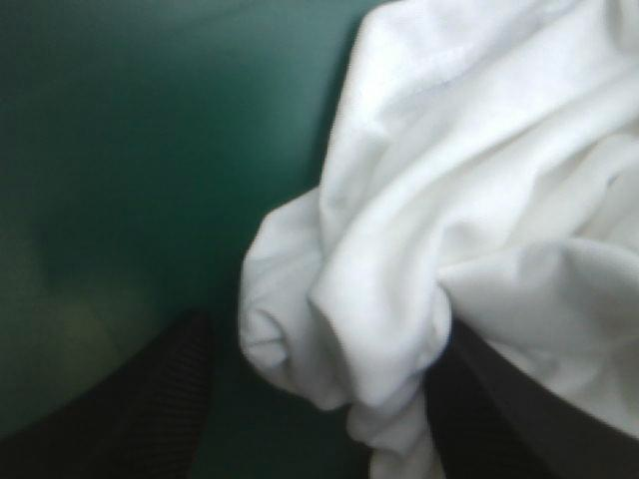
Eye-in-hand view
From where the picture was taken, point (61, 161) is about 10 cm away.
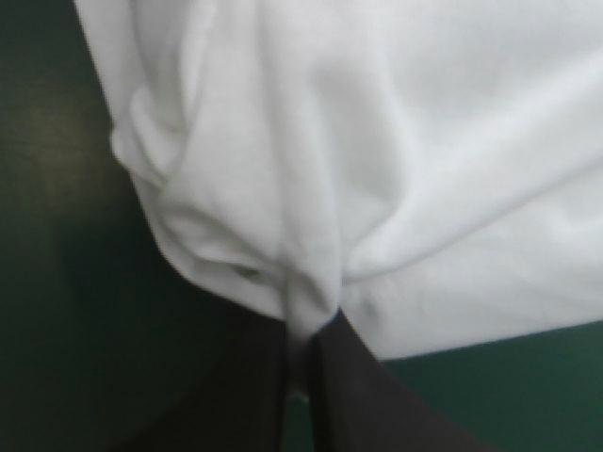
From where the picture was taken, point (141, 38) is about 9 cm away.
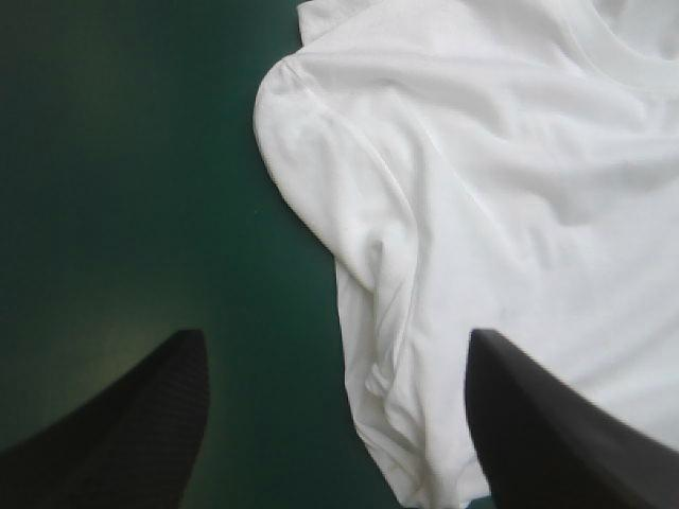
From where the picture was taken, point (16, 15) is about 33 cm away.
